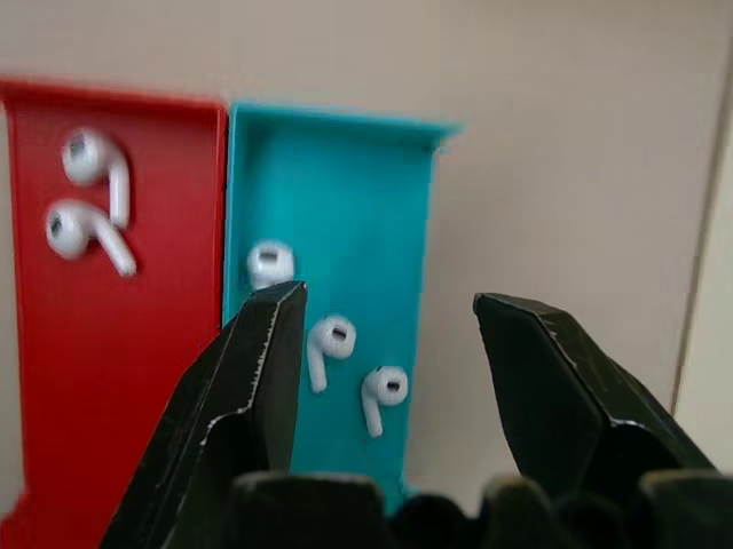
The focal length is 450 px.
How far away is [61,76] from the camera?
0.484 ft

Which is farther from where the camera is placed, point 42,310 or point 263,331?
point 42,310

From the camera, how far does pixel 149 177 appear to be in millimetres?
156

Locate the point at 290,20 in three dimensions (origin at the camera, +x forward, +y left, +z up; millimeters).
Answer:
(155, 24, 88)

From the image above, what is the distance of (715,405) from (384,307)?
0.17m

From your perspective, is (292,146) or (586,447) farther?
(292,146)

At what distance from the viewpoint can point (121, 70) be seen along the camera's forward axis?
5.89 inches

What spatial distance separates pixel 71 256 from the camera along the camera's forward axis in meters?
0.16

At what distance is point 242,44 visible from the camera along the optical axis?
154 mm

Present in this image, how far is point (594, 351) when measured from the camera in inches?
2.73

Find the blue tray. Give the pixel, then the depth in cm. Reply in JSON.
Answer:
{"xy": [378, 205], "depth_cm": 17.0}

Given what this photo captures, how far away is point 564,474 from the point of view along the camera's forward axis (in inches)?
2.64

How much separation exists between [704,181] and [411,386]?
15.3 centimetres

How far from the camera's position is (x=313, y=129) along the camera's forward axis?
6.10 inches

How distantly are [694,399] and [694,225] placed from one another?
8.0 centimetres

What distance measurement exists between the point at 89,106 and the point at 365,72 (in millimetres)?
92

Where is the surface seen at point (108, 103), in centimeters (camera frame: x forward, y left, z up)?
(13.7, 7.7, 5.2)
